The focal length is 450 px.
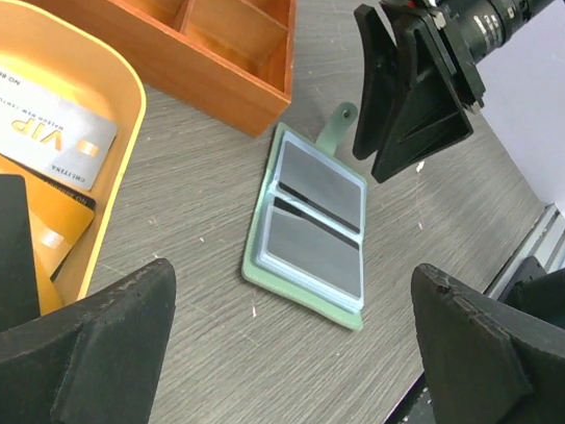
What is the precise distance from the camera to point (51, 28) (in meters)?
0.255

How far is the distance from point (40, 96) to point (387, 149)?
0.760 ft

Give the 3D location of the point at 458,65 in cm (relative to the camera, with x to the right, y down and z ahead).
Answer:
(12.1, -10.1, 30.4)

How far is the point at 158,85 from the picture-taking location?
0.330 meters

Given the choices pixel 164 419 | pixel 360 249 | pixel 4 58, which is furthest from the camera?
pixel 360 249

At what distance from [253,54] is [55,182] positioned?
22.4 centimetres

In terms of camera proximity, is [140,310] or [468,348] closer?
[468,348]

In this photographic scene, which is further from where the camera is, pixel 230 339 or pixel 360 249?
pixel 360 249

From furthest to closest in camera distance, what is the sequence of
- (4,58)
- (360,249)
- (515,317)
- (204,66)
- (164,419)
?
(360,249), (204,66), (4,58), (164,419), (515,317)

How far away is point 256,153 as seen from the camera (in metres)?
0.362

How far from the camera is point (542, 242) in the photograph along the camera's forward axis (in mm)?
622

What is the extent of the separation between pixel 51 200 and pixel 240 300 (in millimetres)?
124

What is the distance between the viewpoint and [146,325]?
0.121 m

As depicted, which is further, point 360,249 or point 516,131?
point 516,131

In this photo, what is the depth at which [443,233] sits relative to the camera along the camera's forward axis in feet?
1.554

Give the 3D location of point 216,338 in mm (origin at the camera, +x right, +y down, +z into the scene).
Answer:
(-39, 75, 268)

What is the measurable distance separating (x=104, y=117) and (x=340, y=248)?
0.190 m

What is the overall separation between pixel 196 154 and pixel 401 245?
0.210 metres

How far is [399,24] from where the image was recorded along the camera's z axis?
0.287m

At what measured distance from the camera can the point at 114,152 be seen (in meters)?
0.261

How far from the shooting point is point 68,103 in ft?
0.890

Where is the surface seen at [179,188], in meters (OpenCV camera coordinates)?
(-0.068, -0.016, 0.303)
